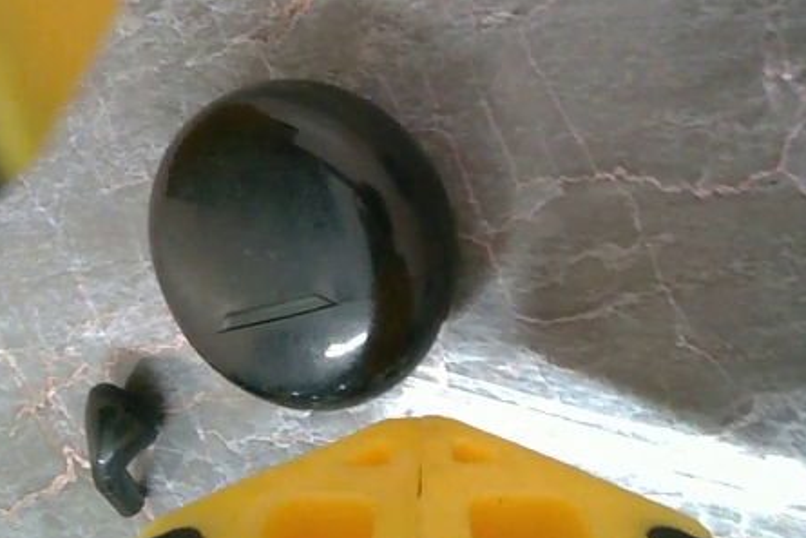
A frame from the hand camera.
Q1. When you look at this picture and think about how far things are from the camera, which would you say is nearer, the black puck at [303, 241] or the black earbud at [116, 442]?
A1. The black puck is the nearer one.

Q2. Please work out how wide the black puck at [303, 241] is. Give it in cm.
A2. Around 4.6 cm across.

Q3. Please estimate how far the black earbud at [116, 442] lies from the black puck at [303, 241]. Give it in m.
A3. Around 0.078 m.

